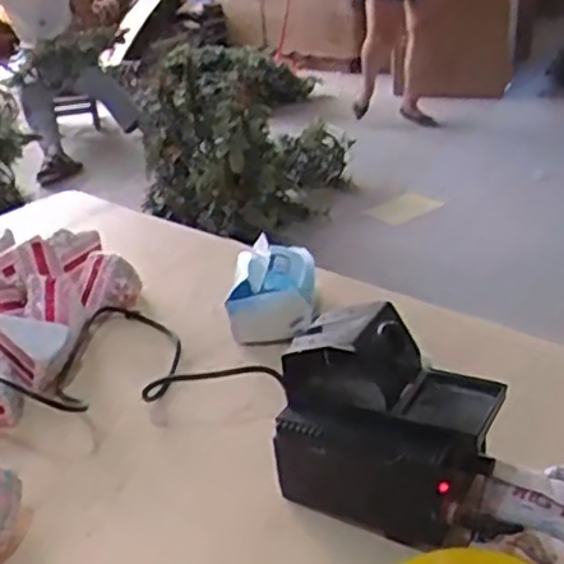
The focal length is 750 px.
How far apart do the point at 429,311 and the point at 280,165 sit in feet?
7.146

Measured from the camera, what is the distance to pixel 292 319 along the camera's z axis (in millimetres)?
834

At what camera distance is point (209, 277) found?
3.616ft

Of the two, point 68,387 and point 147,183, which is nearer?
point 68,387

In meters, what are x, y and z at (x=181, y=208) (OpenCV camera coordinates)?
(-0.362, -0.265, 2.691)

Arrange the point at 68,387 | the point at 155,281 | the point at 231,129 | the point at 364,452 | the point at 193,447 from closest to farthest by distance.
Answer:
1. the point at 364,452
2. the point at 193,447
3. the point at 68,387
4. the point at 155,281
5. the point at 231,129

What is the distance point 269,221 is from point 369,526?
86.34 inches

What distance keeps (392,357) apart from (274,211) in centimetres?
222.1

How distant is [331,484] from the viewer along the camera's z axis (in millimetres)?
594

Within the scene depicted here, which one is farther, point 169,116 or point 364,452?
point 169,116

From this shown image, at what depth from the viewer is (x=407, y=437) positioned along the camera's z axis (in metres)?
0.550

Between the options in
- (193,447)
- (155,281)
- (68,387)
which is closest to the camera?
(193,447)

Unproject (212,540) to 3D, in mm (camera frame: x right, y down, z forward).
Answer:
(-57, 212, 611)

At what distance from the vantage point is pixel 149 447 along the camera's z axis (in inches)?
27.94

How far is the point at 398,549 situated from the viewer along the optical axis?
584mm

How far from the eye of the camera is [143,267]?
1.114 meters

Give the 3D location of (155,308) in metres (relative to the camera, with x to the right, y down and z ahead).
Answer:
(-0.159, 0.033, 0.933)

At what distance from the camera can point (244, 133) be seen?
2.547 metres

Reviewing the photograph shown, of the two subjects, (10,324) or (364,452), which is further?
(10,324)

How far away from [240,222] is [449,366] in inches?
73.40

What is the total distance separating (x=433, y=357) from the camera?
2.562ft

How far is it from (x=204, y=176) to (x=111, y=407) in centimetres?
193.5

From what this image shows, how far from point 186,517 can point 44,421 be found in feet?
0.650
